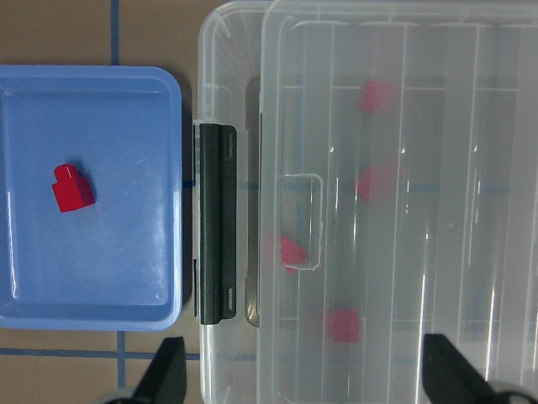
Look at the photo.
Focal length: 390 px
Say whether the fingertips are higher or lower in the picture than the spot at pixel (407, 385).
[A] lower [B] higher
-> [B]
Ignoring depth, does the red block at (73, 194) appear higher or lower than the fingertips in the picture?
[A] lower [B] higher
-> [B]
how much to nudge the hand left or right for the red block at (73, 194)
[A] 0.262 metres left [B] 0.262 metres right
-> [A]
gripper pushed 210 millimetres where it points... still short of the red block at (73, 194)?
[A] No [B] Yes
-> [B]
